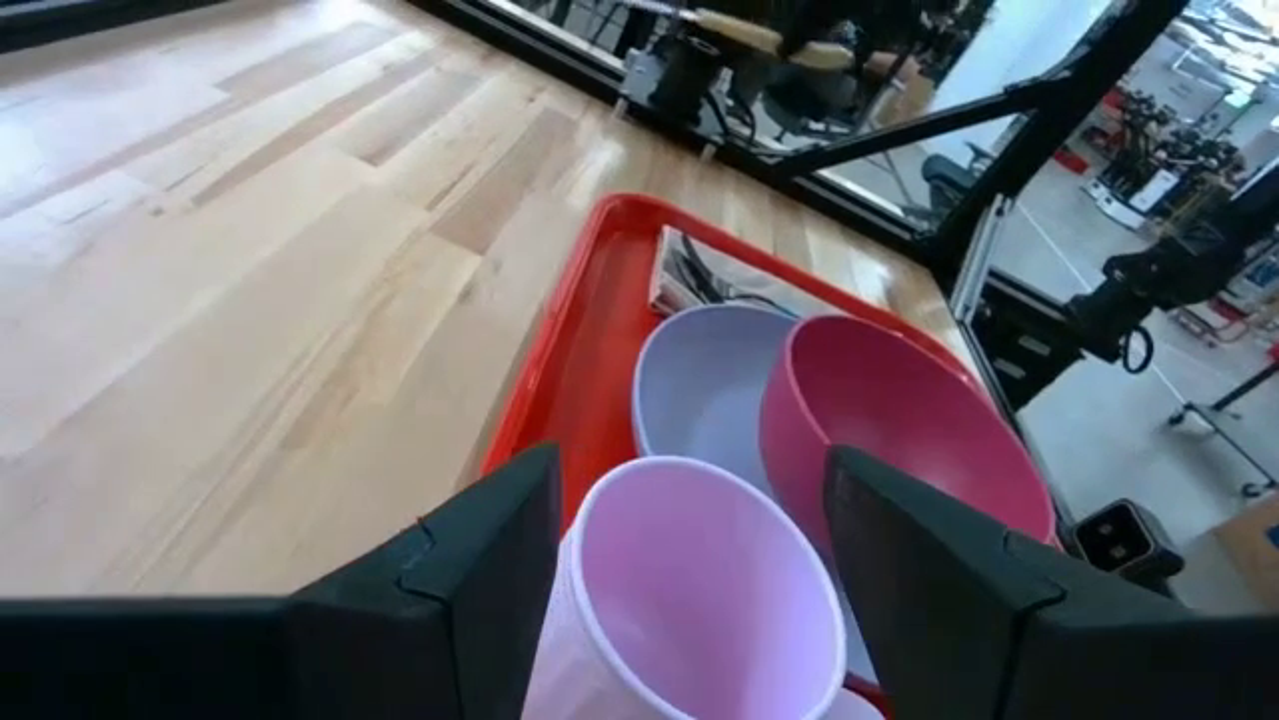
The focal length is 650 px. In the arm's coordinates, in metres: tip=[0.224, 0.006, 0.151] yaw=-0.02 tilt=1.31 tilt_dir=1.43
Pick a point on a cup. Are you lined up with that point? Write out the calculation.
Cup: pixel (698, 581)
Spot straight below the gripper: below the picture
Gap right in the picture ≈ 0.056 m
Gap up in the picture ≈ 0.065 m
Picture right, in the arm's axes = (cos(yaw), sin(yaw)) = (cos(-0.02), sin(-0.02)) = (1.000, -0.020)
Picture up, in the arm's axes = (-sin(yaw), cos(yaw)) = (0.020, 1.000)
Move = gap right × picture right + gap up × picture up = 0.056 × (1.000, -0.020) + 0.065 × (0.020, 1.000) = (0.057, 0.064) m
Goal = tip + move = (0.224, 0.006) + (0.057, 0.064) = (0.281, 0.070) m
Length of the move = √(0.057² + 0.064²) = 0.086 m
Lined up (within 0.02 m)? 0.086 ≥ 0.02, so no
